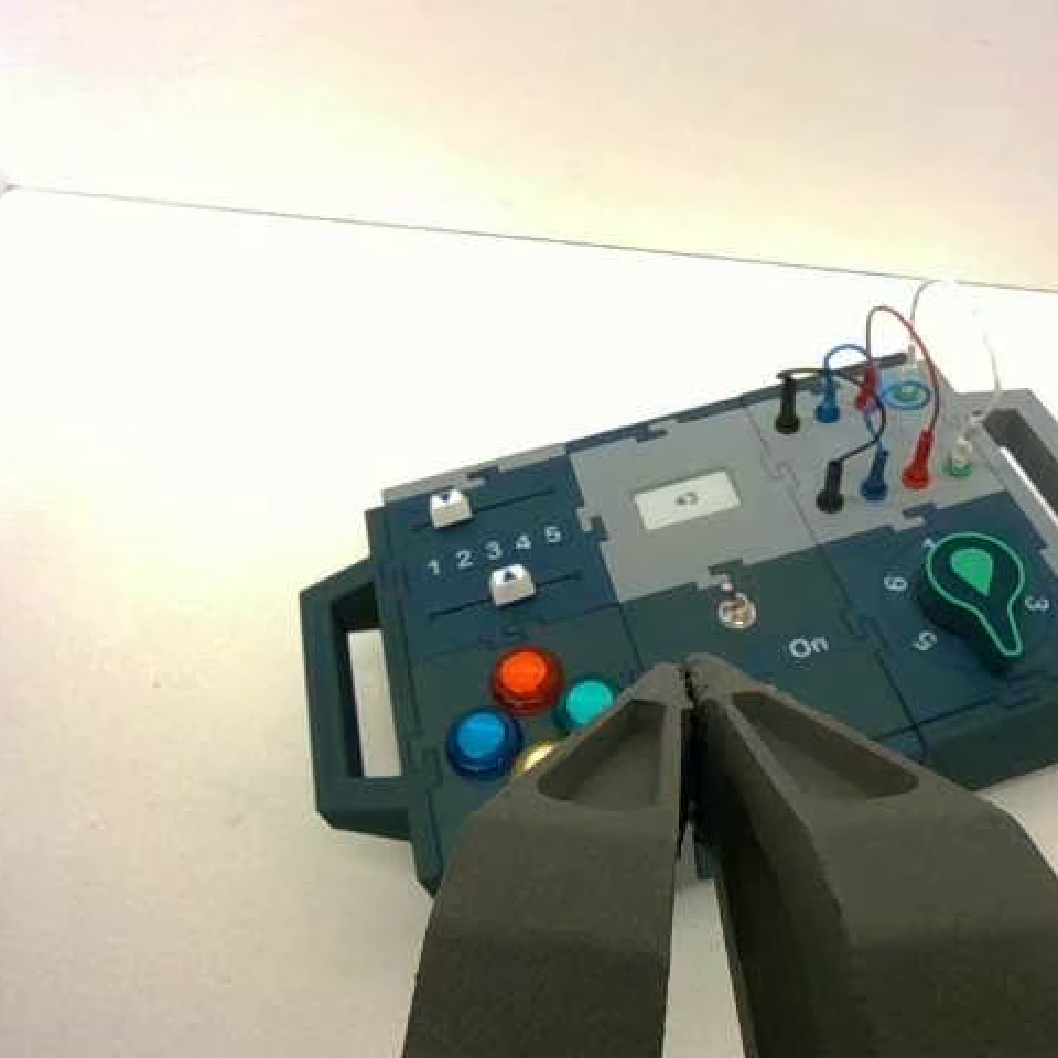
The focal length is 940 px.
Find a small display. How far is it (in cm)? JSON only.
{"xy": [693, 497], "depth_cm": 47.3}
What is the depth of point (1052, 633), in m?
0.418
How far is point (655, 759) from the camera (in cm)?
9.9
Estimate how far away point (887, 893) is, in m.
0.073
